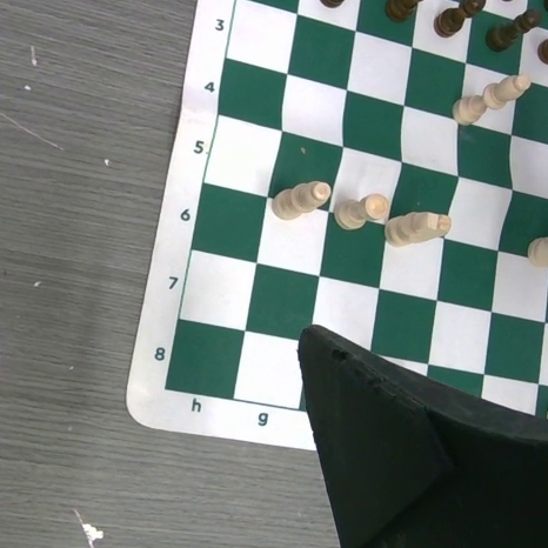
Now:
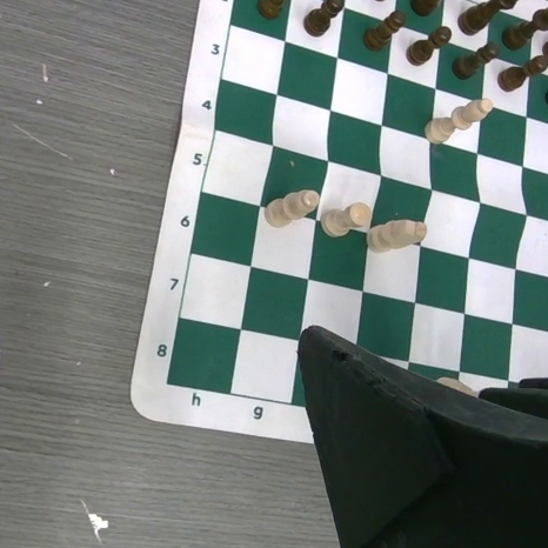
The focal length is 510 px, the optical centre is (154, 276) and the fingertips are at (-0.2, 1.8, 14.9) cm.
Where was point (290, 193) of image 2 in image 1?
[299, 184]
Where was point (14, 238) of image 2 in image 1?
[2, 235]
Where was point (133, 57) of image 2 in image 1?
[129, 35]
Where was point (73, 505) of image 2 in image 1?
[66, 514]
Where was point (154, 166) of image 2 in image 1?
[152, 155]
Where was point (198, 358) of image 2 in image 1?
[198, 361]
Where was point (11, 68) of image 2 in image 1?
out of view
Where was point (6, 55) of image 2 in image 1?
out of view
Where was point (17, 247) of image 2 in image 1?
[4, 245]
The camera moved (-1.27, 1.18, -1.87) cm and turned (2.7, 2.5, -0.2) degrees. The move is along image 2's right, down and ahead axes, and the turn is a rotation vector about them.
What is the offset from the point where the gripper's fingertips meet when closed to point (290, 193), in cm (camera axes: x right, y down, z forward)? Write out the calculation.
Match in image 1: (299, 184)
Lens distortion: small
Without the rotation = (299, 184) rotated by (-2.7, -2.5, 0.2) degrees = (275, 210)
Shift in y = 210 - 193 = 17 px
Pixels from centre = 210 - 276 = -66 px
Depth = (focal length × move down - pixels from centre × move ahead) / shift = (510 × 1.18 - (-66) × (-1.87)) / 17 = (601.8 - 123.42) / 17 = 478.38 / 17 = 28.1 cm
Right of the camera = (x - centre x) × depth / focal length = (290 - 154) × 28.1 / 510 = 7.5 cm
Down from the camera = (y - centre y) × depth / focal length = (193 - 276) × 28.1 / 510 = -4.6 cm
From the fingertips = (right, down, depth) - fingertips = (7.5, -4.6, 28.1) - (-0.2, 1.8, 14.9) = (7.7, -6.4, 13.2) cm
Would closing now pinch that exact spot? no
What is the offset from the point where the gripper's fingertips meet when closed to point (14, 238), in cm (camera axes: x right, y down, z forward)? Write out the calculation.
Match in image 1: (2, 235)
Lens distortion: small
Without the rotation = (2, 235) rotated by (-2.7, -2.5, 0.2) degrees = (-22, 258)
Shift in x = -22 - 14 = -36 px
Pixels from centre = -22 - 154 = -176 px
Depth = (focal length × move right - pixels from centre × move ahead) / shift = (510 × (-1.27) - (-176) × (-1.87)) / (-36) = (-647.7 - 329.12) / (-36) = -976.82 / (-36) = 27.1 cm
Right of the camera = (x - centre x) × depth / focal length = (14 - 154) × 27.1 / 510 = -7.4 cm
Down from the camera = (y - centre y) × depth / focal length = (238 - 276) × 27.1 / 510 = -2.0 cm
From the fingertips = (right, down, depth) - fingertips = (-7.4, -2.0, 27.1) - (-0.2, 1.8, 14.9) = (-7.2, -3.8, 12.2) cm
Would closing now pinch that exact spot? no
